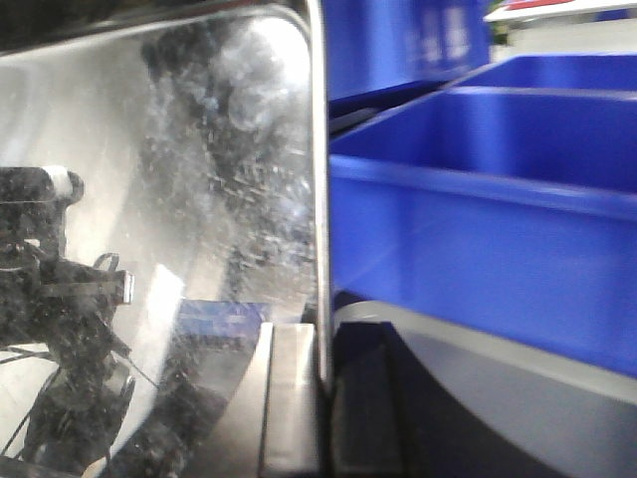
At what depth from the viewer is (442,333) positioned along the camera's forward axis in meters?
0.499

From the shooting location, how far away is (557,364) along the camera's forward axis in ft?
1.448

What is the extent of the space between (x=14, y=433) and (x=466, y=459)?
20.4 centimetres

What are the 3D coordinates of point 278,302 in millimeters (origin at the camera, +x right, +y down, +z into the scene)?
(-11, 22, 135)

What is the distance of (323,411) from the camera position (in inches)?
3.55

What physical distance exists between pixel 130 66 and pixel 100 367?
11.1cm

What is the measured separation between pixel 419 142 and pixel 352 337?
2.222ft

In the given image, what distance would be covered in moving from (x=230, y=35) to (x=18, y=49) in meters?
0.109

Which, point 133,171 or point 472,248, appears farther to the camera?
point 472,248

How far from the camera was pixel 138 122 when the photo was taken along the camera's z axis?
0.171 meters

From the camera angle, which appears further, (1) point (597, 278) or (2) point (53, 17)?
(1) point (597, 278)

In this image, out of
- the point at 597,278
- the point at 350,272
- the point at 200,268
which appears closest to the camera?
the point at 200,268

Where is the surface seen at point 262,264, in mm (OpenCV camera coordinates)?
(-17, 12, 143)

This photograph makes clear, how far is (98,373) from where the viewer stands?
181 mm

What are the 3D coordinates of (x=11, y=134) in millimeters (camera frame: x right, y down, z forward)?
(-123, -36, 196)

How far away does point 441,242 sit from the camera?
47.5cm

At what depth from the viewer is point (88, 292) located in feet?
0.588

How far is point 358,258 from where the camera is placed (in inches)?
21.43

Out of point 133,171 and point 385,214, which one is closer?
point 133,171

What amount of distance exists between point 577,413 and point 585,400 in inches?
0.67

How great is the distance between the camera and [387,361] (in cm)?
9.6

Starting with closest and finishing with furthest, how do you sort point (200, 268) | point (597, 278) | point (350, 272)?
point (200, 268)
point (597, 278)
point (350, 272)

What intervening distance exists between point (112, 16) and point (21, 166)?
0.071m
